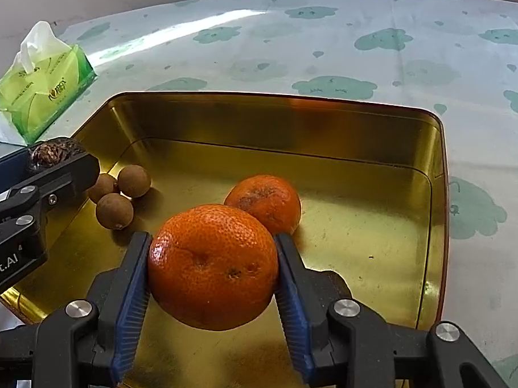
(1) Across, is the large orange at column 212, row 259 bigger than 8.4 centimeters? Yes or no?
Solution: no
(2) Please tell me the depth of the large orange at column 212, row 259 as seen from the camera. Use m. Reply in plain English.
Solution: The depth of the large orange at column 212, row 259 is 0.097 meters.
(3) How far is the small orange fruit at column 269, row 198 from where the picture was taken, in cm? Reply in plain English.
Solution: The small orange fruit at column 269, row 198 sits 17.7 centimeters from the camera.
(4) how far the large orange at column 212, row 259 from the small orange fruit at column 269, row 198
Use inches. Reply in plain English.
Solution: The vector from the large orange at column 212, row 259 to the small orange fruit at column 269, row 198 has a length of 3.4 inches.
